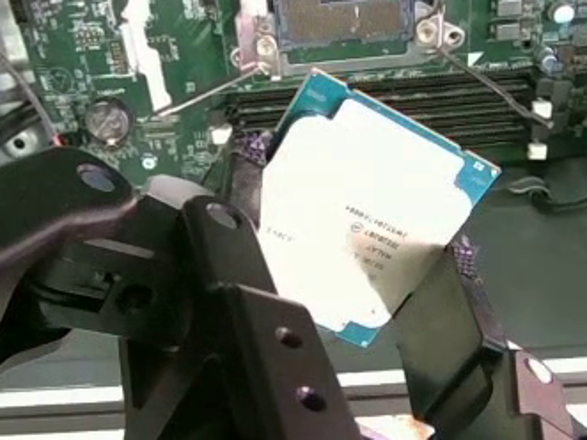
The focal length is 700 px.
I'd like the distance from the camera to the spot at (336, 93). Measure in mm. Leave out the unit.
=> 144
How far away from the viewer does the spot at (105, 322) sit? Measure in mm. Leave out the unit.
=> 110
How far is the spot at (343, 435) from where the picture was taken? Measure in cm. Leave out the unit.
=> 7.6
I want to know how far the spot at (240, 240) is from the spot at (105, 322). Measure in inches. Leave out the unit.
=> 1.0
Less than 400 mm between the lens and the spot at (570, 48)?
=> Yes
